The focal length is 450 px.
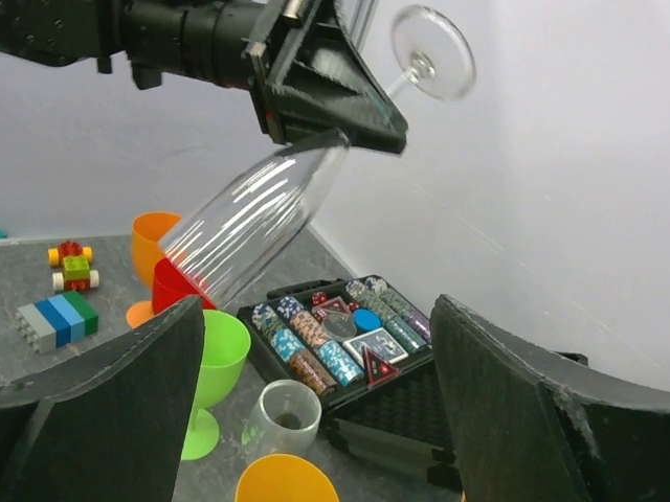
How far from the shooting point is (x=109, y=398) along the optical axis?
0.263 feet

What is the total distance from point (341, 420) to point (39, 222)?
665 millimetres

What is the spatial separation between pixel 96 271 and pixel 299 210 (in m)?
0.559

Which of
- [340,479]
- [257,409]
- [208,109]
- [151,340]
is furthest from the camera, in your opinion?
[208,109]

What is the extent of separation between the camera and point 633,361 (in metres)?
0.603

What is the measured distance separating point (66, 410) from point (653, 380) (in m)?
0.707

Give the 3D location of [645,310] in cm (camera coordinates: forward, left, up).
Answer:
(59.1, -40.0, -7.6)

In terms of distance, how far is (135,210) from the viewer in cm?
90.4

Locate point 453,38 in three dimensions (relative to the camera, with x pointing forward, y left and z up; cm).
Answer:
(26.7, -7.0, 12.5)

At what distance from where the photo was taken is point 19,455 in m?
0.057

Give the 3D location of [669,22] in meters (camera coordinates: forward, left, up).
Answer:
(0.551, -0.401, 0.275)

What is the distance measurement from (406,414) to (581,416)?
554 millimetres

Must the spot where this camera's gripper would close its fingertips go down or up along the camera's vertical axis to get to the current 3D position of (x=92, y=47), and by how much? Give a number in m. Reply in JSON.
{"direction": "up", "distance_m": 0.151}

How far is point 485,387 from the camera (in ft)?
0.328

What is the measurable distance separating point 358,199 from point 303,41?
719 millimetres

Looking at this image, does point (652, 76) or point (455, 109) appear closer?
point (652, 76)

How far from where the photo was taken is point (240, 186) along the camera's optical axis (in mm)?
263

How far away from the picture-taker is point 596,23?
61.1 centimetres

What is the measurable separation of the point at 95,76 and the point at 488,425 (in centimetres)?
82.4

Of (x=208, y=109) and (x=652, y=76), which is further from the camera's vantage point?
(x=208, y=109)

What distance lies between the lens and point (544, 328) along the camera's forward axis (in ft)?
2.275

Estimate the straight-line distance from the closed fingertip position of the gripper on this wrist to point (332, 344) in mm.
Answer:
532

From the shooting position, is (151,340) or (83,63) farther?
(83,63)

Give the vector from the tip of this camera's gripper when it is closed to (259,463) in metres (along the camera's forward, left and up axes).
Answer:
(0.222, 0.057, -0.159)

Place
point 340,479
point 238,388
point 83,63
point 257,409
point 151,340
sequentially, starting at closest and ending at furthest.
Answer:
point 151,340 → point 257,409 → point 340,479 → point 238,388 → point 83,63

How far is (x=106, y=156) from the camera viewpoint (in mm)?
809

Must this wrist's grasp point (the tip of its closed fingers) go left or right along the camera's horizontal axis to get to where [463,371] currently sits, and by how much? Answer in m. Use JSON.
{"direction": "right", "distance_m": 0.038}
